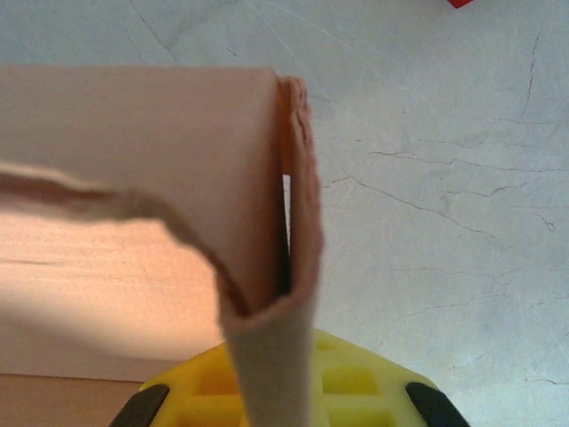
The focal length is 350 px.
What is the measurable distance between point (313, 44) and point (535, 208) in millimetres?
166

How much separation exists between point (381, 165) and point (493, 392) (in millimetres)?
169

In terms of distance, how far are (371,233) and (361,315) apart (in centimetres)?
4.3

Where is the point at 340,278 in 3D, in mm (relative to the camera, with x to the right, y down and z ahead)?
(30, 32, 174)

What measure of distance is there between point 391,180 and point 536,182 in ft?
0.331

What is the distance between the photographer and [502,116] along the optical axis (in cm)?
19.0

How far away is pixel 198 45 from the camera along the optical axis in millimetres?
138

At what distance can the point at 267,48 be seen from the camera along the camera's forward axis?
147 millimetres

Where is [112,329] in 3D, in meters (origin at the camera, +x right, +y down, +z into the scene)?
(-0.046, 0.031, 0.095)

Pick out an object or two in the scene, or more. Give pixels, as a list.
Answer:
- paper box (151, 133)

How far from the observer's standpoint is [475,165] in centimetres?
18.9

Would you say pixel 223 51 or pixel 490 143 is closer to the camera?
pixel 223 51

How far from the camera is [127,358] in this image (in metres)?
0.103

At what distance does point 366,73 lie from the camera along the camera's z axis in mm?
162

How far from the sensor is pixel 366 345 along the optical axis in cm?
18.4

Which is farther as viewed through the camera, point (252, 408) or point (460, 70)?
point (460, 70)

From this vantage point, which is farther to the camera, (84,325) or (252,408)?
(84,325)

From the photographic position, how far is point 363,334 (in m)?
0.182
